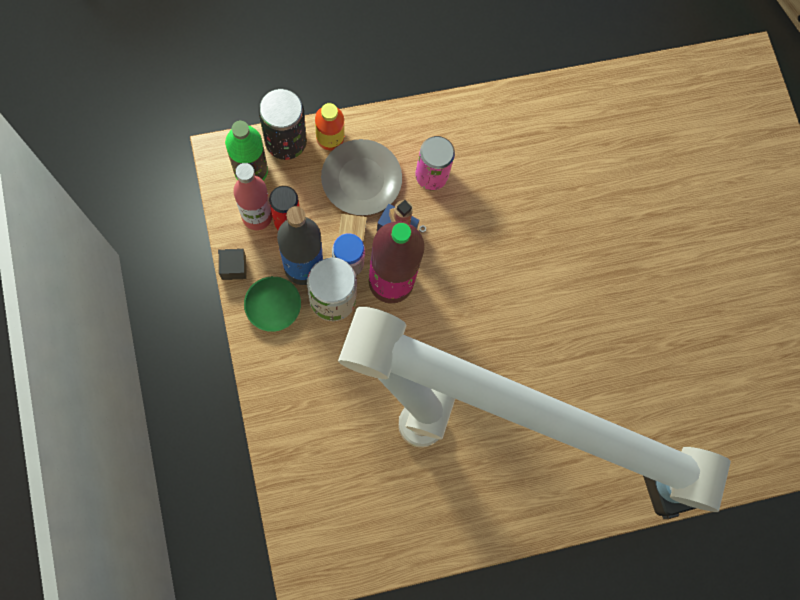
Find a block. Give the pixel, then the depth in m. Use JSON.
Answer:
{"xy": [232, 264], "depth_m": 1.699}

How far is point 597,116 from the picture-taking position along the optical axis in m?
1.870

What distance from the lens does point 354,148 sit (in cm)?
180.7

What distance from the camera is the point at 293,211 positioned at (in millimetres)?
1465

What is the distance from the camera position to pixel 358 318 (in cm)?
110.4

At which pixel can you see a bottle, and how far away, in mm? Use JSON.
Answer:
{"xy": [329, 127], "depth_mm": 1726}

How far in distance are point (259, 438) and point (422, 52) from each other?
1.384 meters

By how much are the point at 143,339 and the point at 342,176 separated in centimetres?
86.4

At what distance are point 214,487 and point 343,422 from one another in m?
0.741

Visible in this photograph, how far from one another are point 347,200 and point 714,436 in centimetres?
83.6

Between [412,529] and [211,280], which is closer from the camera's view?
[412,529]

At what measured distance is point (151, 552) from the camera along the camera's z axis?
6.755 feet

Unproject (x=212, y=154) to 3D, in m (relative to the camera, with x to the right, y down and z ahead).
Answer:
(-0.371, -0.288, 1.798)

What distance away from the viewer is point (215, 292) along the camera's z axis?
2.407m

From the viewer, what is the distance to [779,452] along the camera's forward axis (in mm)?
1727

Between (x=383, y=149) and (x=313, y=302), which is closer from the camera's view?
(x=313, y=302)

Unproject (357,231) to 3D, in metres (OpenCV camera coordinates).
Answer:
(-0.081, -0.130, 1.728)

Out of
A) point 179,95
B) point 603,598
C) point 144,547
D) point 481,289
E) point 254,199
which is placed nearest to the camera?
point 254,199

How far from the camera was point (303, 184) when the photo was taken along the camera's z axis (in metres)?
1.795
